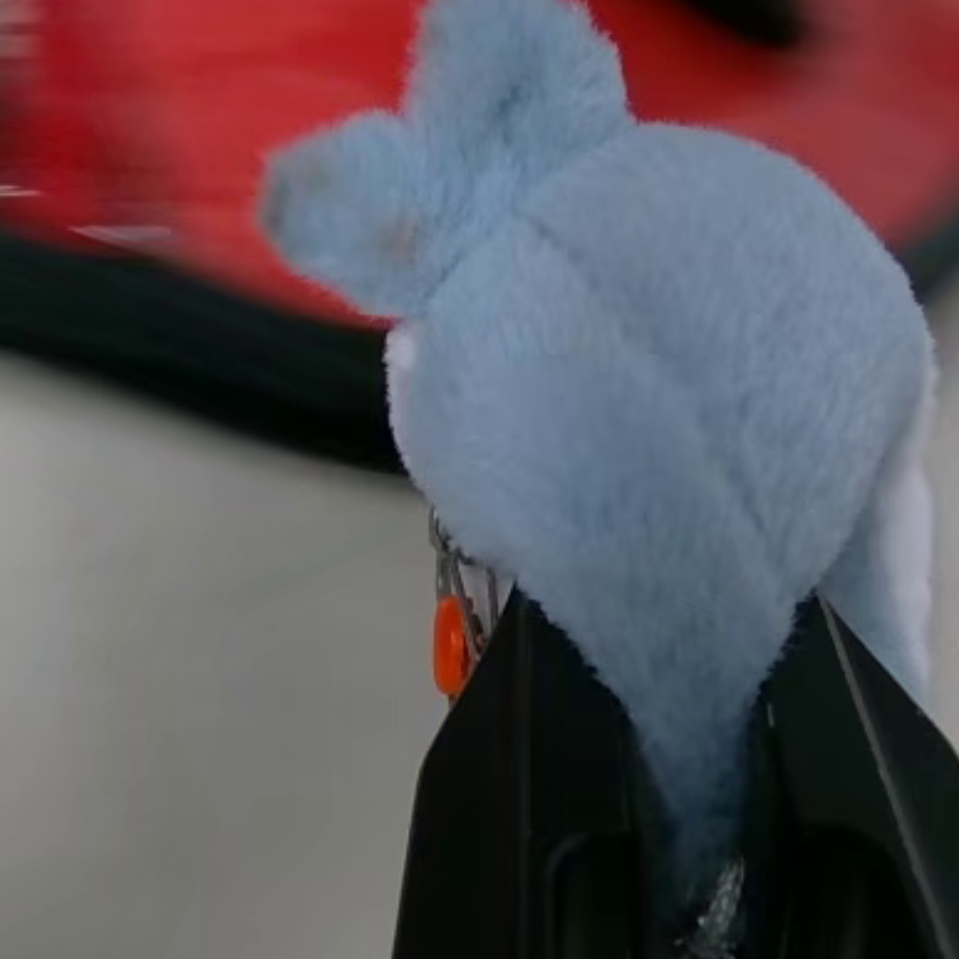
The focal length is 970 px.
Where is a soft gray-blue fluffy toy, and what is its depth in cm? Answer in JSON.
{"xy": [662, 372], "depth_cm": 7.0}
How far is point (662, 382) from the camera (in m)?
0.070
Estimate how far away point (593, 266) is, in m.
0.074
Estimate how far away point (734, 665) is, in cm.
6.8
